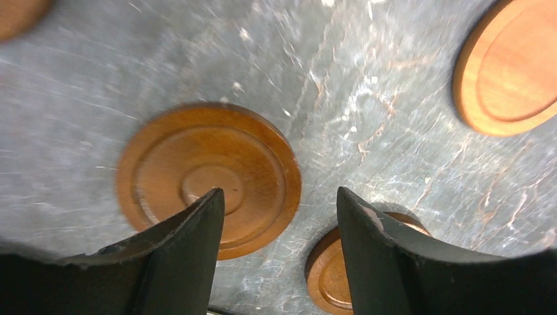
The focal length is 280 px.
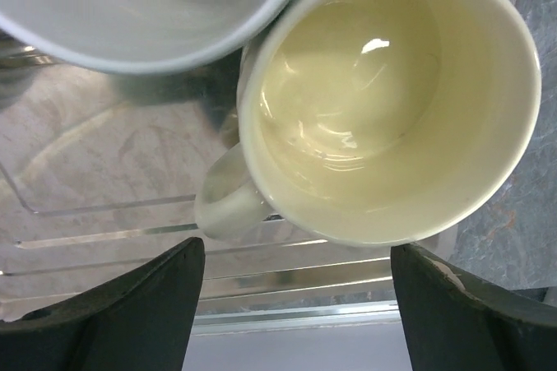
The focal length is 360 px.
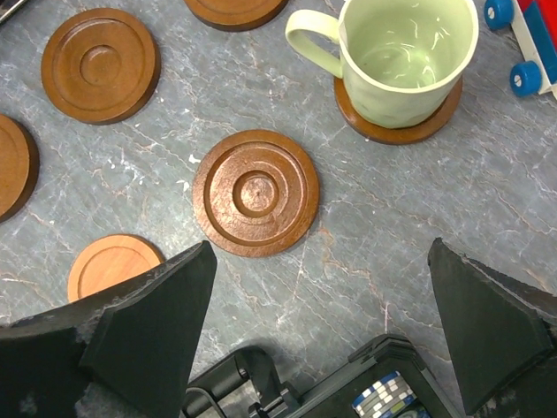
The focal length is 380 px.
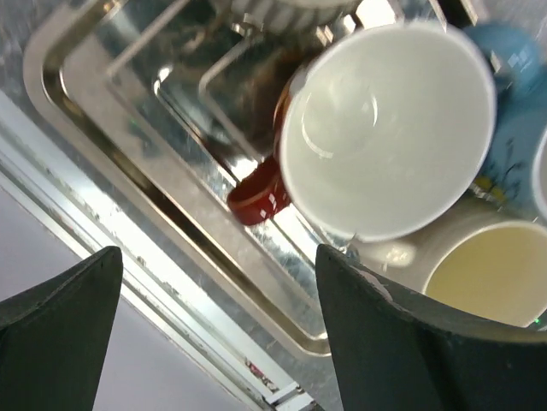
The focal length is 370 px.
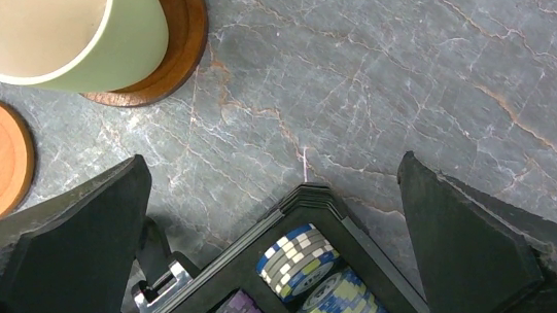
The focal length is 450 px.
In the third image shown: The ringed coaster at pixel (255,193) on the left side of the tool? Yes
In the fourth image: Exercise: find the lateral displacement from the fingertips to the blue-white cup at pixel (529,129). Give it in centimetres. My estimate is 14.7 cm right.
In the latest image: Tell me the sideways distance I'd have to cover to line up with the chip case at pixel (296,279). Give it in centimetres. Around 1.1 cm right.
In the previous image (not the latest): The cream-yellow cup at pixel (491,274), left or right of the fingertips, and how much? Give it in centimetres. Should be 19.7 cm right.
